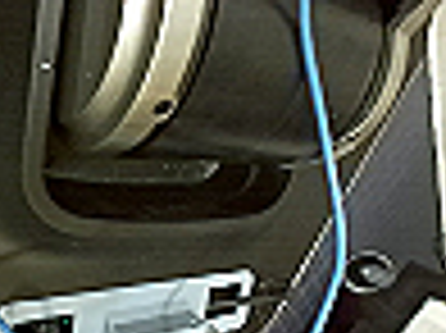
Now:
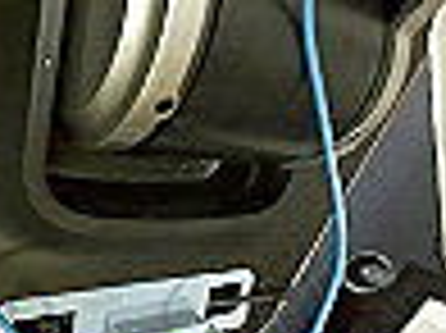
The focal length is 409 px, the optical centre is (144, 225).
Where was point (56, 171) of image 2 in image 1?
[55, 174]
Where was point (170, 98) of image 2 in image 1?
[168, 101]
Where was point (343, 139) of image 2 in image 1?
[342, 139]
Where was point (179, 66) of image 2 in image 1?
[175, 71]
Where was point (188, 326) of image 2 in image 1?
[189, 326]
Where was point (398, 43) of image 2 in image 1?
[396, 42]
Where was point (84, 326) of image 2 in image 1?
[83, 329]
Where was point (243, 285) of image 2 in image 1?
[243, 285]
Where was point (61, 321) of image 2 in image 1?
[61, 324]
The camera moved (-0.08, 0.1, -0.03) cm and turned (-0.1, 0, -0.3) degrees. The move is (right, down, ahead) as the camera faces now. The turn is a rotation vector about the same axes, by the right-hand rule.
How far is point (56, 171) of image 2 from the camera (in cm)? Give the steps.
In image 1: (55, 174)
Lens distortion: small
Corrected for the turn = (55, 174) rotated by (0.1, 0, 0.3) degrees = (55, 173)
Parallax in y = 173 − 171 = 2 px, too small to triangulate
Depth ≈ 26.0 cm
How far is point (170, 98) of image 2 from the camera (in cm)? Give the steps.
In image 1: (168, 101)
Lens distortion: small
Corrected for the turn = (168, 101) rotated by (0.1, 0, 0.3) degrees = (169, 100)
Parallax in y = 100 − 98 = 2 px, too small to triangulate
Depth ≈ 16.0 cm
